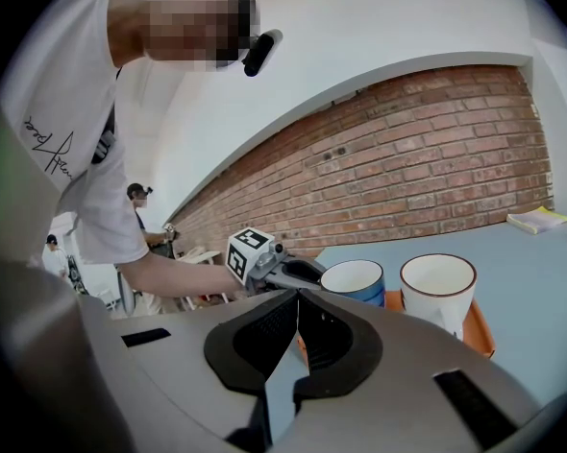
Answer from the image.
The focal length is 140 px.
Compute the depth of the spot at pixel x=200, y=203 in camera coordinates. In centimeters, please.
154.9 cm

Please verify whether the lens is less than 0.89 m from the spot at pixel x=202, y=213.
no

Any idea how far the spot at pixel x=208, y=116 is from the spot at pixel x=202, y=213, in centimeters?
102.9 cm

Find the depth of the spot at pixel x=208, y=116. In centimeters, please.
88.3 cm

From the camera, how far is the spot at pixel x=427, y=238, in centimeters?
41.9 cm

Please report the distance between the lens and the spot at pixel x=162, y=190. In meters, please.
2.283 m

